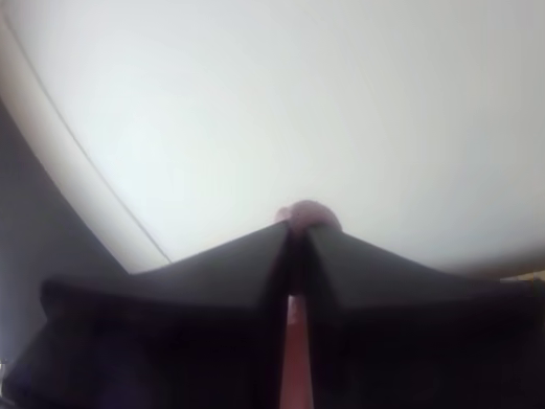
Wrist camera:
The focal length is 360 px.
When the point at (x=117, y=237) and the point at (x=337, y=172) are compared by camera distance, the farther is the point at (x=117, y=237).
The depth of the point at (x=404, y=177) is 26.0 inches.
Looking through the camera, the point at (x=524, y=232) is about 24.2 inches away.
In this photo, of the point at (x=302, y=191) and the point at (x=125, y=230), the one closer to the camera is the point at (x=302, y=191).
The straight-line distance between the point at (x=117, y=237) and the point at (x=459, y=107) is 60.6 inches.
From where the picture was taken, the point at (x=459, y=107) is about 20.4 inches away.
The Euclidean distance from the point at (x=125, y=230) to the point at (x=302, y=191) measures 38.9 inches.
